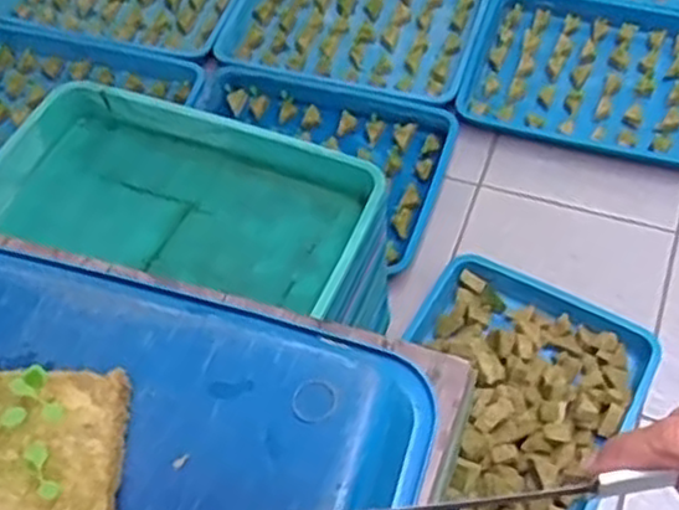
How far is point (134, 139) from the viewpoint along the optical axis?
101.5 cm

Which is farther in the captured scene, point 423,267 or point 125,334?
point 423,267

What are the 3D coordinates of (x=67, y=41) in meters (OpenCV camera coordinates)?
(-0.448, -0.351, 1.476)

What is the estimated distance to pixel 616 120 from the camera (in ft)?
4.261

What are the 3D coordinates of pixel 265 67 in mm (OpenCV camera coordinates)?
(-118, -300, 1407)

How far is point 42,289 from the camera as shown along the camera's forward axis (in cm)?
40.8

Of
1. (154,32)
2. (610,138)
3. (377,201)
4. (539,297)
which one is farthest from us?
(154,32)

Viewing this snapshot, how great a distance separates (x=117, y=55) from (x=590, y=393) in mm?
942

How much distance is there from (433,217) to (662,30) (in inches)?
19.77

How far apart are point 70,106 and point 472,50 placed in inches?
26.45

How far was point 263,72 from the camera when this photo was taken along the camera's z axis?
1.397m

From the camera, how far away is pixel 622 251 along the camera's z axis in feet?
3.980

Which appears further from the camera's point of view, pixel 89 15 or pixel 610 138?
pixel 89 15

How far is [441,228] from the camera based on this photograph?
49.45 inches

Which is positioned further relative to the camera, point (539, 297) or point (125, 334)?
point (539, 297)

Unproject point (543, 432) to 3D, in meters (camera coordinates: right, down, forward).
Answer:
(0.249, 0.217, 1.016)

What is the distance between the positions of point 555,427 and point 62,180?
640mm

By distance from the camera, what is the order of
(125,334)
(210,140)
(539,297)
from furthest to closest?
(539,297)
(210,140)
(125,334)

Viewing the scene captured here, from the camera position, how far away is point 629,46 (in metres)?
1.371

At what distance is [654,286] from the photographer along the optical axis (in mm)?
1183

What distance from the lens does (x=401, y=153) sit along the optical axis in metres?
1.306

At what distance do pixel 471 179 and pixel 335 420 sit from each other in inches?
38.24

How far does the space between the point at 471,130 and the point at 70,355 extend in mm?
1007
